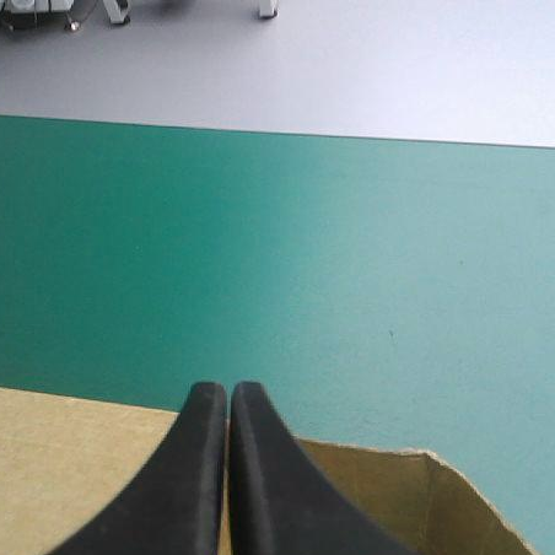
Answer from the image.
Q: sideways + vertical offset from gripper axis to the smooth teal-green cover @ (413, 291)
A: 15.7 centimeters to the right, then 12.3 centimeters down
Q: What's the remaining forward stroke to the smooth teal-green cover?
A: 35.8 centimeters
